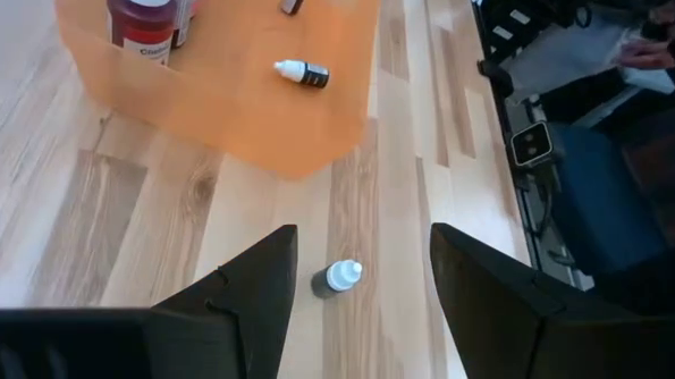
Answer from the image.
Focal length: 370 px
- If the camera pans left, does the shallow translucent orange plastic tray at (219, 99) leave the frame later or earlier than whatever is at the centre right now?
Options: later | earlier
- later
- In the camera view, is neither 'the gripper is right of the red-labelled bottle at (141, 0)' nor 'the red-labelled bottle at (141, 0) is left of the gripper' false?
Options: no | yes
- yes
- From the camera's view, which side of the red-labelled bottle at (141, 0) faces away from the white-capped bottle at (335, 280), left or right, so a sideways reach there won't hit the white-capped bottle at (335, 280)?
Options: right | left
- left
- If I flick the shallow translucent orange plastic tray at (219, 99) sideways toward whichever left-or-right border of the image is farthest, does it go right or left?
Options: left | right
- right
